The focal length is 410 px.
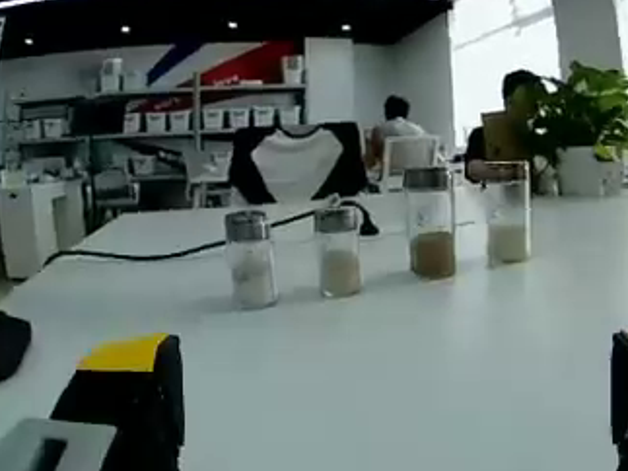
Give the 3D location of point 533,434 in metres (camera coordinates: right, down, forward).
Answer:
(0.101, 0.106, 0.167)

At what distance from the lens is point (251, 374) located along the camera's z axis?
269 mm

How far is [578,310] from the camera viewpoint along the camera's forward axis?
28.9cm

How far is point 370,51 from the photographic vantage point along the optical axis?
5.263 meters

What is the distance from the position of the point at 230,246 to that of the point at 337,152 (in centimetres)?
101.1

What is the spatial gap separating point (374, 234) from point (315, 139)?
0.778 m

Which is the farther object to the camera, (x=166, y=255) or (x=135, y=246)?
(x=135, y=246)

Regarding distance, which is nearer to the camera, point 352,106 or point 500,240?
point 500,240

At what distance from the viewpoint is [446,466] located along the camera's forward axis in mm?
162

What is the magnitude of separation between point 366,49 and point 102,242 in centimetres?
534.0

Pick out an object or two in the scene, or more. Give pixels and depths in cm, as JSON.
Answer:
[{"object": "white worktop", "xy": [446, 396], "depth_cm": 21.9}]

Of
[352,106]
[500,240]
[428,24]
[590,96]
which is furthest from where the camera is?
[352,106]

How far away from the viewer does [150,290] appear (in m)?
0.445

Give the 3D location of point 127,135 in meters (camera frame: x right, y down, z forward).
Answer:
(-2.434, -1.139, 4.735)

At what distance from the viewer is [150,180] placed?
15.629 feet

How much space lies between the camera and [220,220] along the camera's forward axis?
0.938 m

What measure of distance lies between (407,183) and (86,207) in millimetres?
4105

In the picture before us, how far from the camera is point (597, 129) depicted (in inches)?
32.33
